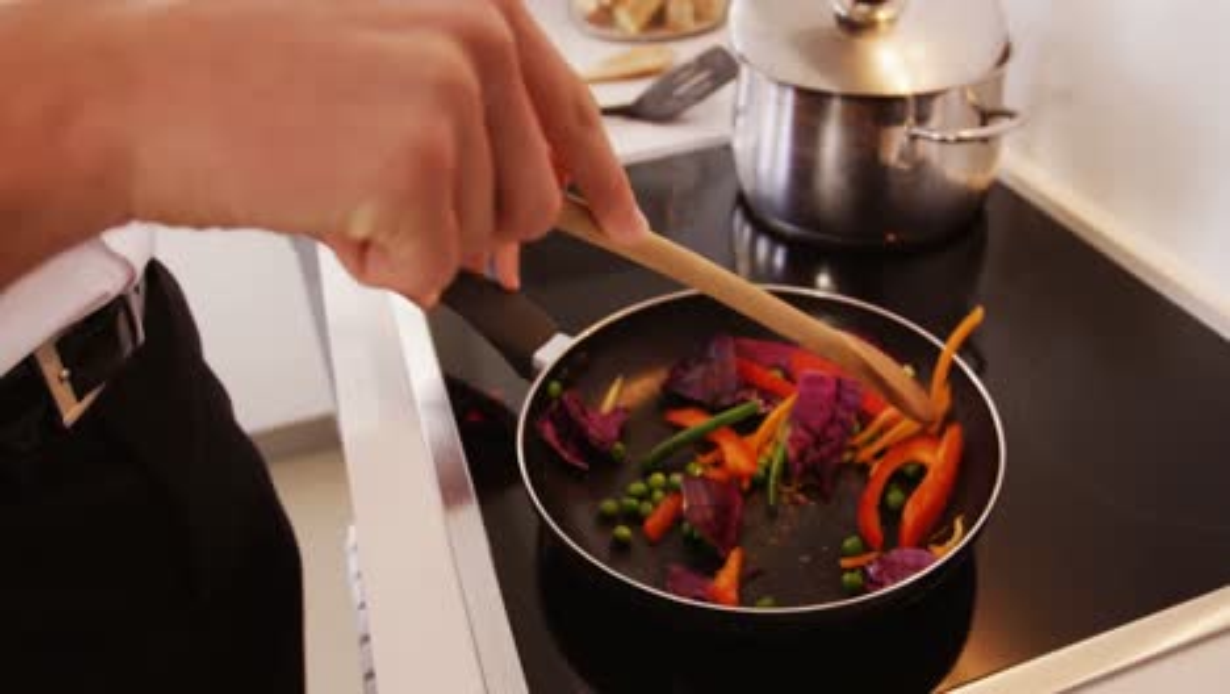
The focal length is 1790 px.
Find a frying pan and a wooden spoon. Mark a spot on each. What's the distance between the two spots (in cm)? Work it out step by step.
Frying pan: pixel (766, 540), depth ≈ 89.8 cm
Wooden spoon: pixel (758, 308), depth ≈ 89.7 cm
Gap across the image ≈ 11.6 cm
Depth gap = 89.8 − 89.7 = 0.1 cm
Total distance = √(gap across the image² + depth gap²) = √(11.6² + 0.1²) = 11.6 cm
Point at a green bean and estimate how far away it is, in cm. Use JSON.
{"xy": [697, 432], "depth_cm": 95.3}
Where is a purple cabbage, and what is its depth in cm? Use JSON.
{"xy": [821, 427], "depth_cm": 94.0}
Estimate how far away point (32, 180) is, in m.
0.645
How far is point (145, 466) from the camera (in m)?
0.947
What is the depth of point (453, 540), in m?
0.888
